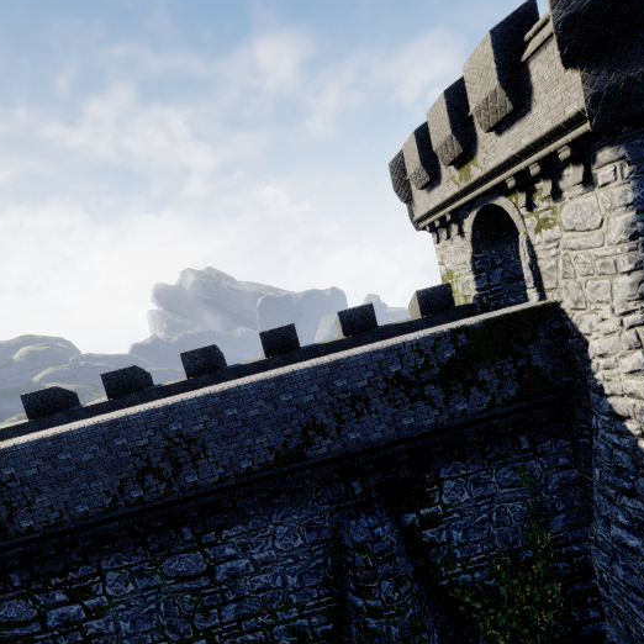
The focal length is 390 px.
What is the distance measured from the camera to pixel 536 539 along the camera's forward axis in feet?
38.3

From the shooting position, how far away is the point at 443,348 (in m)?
10.7

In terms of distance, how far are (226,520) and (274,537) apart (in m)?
1.47

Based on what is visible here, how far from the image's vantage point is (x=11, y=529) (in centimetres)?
959

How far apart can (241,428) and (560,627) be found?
11.5 m

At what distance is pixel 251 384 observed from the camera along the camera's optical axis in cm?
1019

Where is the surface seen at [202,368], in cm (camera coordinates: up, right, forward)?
(-175, -442, 1421)

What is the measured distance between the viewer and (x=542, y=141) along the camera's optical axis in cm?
969

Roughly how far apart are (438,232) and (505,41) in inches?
307

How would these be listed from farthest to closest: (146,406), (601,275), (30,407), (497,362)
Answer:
(30,407), (497,362), (146,406), (601,275)

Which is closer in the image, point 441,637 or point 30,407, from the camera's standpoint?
point 441,637

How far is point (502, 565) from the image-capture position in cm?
1151

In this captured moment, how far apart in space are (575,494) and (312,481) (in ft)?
25.5

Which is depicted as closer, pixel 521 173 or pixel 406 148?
pixel 521 173

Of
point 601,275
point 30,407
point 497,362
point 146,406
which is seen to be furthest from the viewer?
point 30,407

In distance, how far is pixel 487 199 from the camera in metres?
13.0

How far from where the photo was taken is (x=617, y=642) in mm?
10530

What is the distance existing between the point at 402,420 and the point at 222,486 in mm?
5159

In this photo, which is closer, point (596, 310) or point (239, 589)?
point (596, 310)

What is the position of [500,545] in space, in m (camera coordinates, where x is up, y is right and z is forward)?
(-6.66, 5.24, 11.61)

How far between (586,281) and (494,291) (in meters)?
4.89

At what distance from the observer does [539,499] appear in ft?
38.2

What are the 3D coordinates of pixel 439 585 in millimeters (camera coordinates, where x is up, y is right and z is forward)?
(-7851, 3476, 11445)
